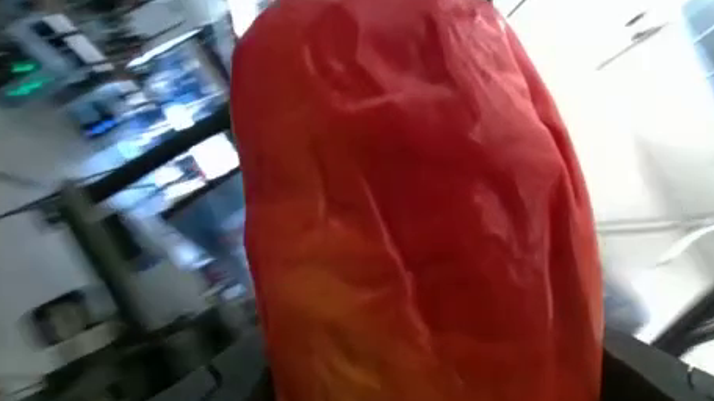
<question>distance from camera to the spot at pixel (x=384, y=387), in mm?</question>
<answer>about 68mm</answer>
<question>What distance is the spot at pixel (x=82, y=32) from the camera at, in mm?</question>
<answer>about 4477mm</answer>
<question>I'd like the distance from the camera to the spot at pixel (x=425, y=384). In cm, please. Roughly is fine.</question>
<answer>about 7cm</answer>
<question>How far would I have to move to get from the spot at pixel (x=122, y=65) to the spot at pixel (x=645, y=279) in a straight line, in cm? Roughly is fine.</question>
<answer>about 461cm</answer>
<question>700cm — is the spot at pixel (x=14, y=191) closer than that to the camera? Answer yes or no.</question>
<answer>yes</answer>
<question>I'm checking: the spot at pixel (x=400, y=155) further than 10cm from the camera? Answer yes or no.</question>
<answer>no</answer>
